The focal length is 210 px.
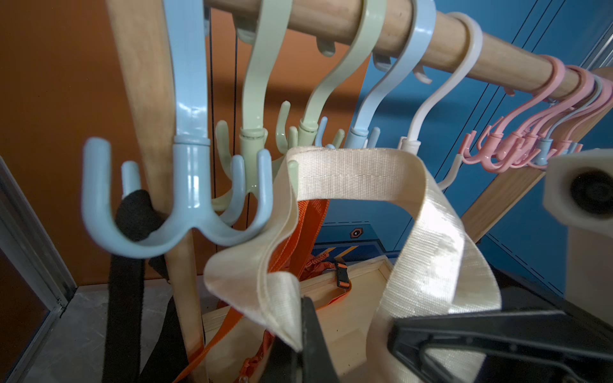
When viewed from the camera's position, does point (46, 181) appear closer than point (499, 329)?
No

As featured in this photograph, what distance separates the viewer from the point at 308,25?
0.105m

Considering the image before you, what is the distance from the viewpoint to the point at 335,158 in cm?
14.4

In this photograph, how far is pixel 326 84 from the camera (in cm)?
13.2

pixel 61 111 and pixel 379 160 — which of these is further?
pixel 61 111

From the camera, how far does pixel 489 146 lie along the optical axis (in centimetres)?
25.3

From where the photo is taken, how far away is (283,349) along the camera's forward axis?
66 mm

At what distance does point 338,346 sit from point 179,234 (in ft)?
1.763

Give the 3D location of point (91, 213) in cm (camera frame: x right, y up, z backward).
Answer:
(-7.8, -0.9, -8.0)

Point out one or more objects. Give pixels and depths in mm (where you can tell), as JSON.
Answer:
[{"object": "orange strap", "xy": [311, 218]}, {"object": "black strap", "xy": [132, 215], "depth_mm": 103}]

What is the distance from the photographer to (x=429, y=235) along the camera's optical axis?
10.4 centimetres

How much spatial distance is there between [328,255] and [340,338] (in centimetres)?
21.3

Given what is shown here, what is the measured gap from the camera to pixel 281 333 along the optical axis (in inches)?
2.70

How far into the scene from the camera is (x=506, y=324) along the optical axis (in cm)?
9.6

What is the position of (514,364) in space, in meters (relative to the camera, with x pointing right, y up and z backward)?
(0.098, -0.076, -0.098)

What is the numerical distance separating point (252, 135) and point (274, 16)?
0.182 feet

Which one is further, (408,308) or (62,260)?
(62,260)

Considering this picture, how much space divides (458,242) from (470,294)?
0.026 metres
